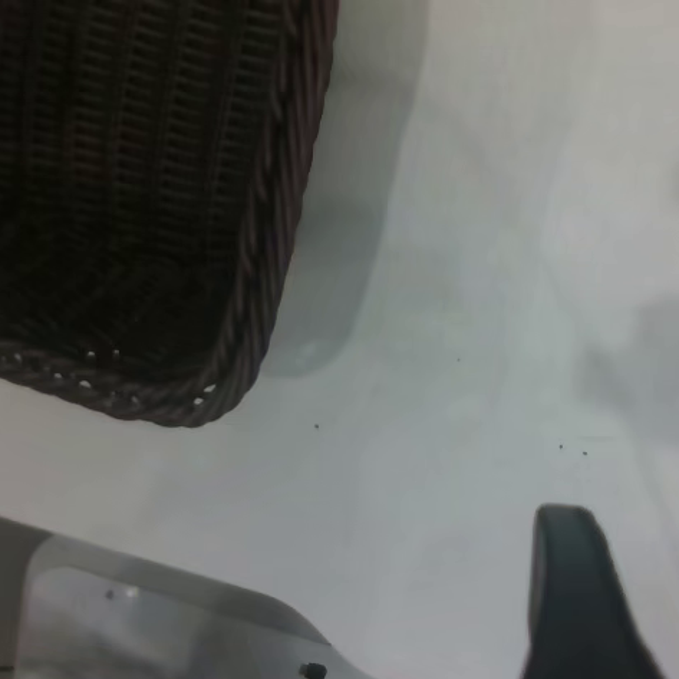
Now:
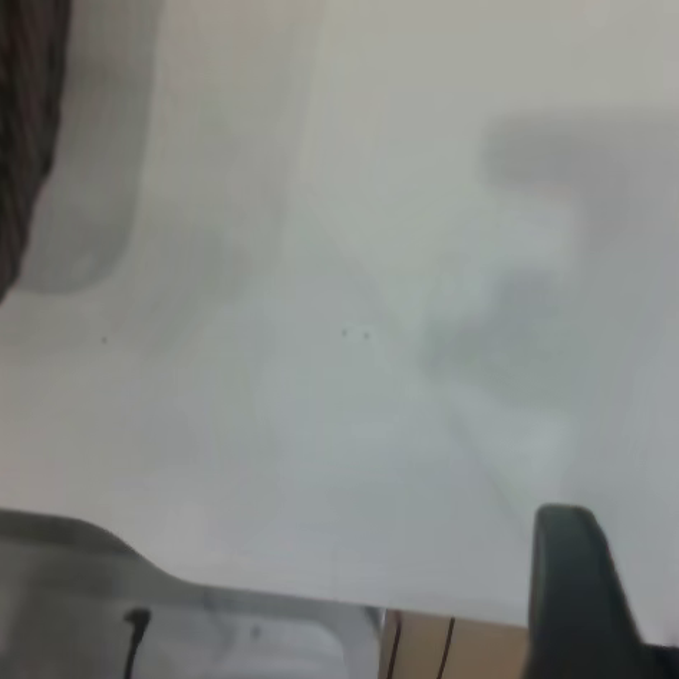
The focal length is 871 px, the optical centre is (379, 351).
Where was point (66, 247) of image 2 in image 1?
[296, 331]
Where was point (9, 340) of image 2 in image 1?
[232, 415]
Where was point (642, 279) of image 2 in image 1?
out of view
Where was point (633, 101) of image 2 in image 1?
out of view
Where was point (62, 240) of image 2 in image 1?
[293, 324]
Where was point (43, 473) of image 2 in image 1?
[249, 547]
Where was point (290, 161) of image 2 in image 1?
[532, 267]
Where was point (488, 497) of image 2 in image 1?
out of view
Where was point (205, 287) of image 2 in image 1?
[427, 386]
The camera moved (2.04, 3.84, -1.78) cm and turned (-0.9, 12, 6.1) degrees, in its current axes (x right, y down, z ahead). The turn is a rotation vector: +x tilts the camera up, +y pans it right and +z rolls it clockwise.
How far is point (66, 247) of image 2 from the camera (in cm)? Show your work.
In image 1: (296, 331)
Lens distortion: small
Corrected for the turn = (296, 331) rotated by (0.9, -12, -6.1) degrees = (103, 335)
Disparity in y = 335 - 247 = 88 px
Pixels from centre = 335 - 351 = -16 px
Depth = (focal length * move down - pixels from centre * move ahead) / disparity = (871 * 3.84 - (-16) * (-1.78)) / 88 = (3344.64 - 28.48) / 88 = 3316.16 / 88 = 37.7 cm
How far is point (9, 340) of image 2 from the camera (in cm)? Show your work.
In image 1: (232, 415)
Lens distortion: small
Corrected for the turn = (232, 415) rotated by (0.9, -12, -6.1) degrees = (43, 431)
Disparity in y = 431 - 340 = 91 px
Pixels from centre = 431 - 351 = 80 px
Depth = (focal length * move down - pixels from centre * move ahead) / disparity = (871 * 3.84 - 80 * (-1.78)) / 91 = (3344.64 - (-142.4)) / 91 = 3487.04 / 91 = 38.3 cm
